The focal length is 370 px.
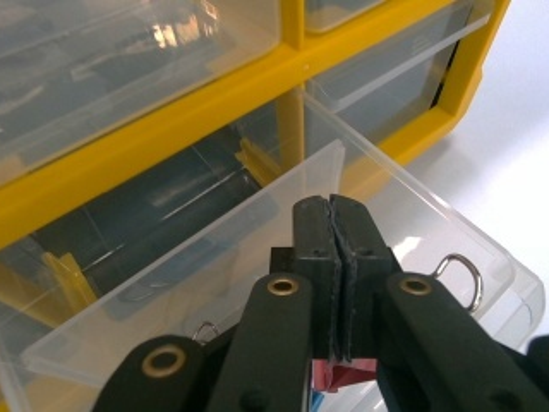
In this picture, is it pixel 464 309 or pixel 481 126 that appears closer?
pixel 464 309

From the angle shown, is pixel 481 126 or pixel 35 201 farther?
pixel 481 126

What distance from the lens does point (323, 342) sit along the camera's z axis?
0.082 meters

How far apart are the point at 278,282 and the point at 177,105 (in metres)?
0.068

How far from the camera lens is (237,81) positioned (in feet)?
0.395

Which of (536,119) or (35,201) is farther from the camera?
(536,119)

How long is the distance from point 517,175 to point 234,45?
21.4 cm

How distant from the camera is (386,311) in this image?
7.0 cm

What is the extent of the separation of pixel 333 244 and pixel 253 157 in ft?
0.468

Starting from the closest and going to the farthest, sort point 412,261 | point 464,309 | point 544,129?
point 464,309
point 412,261
point 544,129

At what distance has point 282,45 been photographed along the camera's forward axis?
127 millimetres

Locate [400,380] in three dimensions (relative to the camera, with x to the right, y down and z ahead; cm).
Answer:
(2.4, 3.3, 6.9)

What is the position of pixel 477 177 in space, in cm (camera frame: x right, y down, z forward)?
(13.4, -1.9, 23.9)

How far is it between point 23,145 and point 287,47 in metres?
0.084

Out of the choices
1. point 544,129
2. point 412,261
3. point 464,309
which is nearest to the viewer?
point 464,309

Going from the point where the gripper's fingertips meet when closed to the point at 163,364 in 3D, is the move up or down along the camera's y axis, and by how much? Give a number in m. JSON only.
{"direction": "down", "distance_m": 0.018}

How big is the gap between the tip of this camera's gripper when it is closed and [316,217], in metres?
0.016

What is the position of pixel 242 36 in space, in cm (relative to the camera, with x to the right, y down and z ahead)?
(-1.0, -5.2, 11.5)

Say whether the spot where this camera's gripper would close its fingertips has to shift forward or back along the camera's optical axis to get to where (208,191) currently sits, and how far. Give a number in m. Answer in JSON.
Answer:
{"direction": "forward", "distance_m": 0.112}

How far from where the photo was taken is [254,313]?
0.218ft

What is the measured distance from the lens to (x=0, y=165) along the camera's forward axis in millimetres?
96

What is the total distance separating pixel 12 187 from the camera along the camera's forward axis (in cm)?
10.0

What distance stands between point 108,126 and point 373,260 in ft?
0.266

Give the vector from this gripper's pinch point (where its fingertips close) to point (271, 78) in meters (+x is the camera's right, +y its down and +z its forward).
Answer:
(-0.014, -0.050, 0.012)

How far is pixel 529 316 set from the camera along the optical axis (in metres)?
0.186

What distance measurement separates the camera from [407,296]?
69mm

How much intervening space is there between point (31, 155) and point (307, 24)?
94 mm
